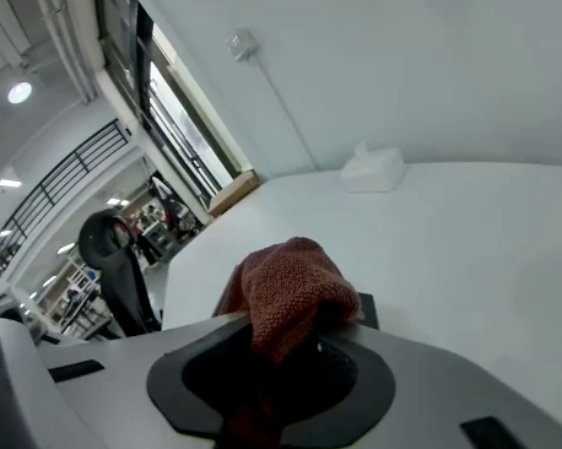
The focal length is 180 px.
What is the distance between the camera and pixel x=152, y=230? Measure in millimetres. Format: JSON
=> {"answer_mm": 3011}
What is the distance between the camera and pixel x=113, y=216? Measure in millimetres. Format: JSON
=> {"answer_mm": 472}
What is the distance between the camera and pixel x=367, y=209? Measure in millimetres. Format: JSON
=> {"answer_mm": 300}
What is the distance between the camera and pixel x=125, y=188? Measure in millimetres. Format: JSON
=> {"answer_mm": 3569}
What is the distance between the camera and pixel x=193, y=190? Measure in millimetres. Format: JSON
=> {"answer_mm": 3373}
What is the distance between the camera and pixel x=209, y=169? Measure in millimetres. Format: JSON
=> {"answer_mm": 2175}
